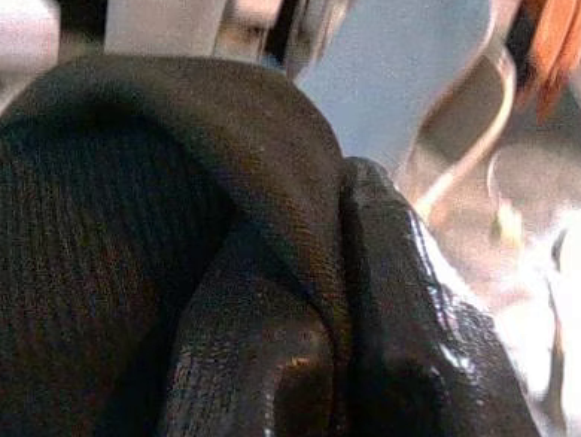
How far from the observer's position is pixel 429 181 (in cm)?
89.3

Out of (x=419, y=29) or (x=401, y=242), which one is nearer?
(x=401, y=242)

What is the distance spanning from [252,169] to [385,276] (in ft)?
0.065

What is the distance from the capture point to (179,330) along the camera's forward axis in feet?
0.230

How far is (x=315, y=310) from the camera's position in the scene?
6.5cm

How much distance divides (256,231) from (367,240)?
0.51 inches

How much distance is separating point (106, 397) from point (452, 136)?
87.9 centimetres

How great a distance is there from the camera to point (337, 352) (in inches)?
2.52

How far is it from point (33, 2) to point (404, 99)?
1.821 ft

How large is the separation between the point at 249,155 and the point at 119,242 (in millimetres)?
19

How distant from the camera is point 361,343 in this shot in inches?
2.50

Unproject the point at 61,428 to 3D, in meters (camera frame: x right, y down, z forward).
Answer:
(-0.025, 0.023, 0.068)

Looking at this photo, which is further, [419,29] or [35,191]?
[419,29]

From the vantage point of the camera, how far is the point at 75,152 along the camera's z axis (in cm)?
8.1

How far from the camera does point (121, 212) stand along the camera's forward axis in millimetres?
75

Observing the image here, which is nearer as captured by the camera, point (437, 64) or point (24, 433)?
point (24, 433)

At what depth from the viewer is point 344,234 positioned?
0.074 meters

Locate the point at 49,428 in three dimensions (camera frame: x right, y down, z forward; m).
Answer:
(-0.026, 0.023, 0.067)

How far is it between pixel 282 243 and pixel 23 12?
0.533 metres

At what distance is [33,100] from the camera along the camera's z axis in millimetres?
86

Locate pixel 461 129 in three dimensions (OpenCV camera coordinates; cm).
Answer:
(25.1, -13.2, 89.5)
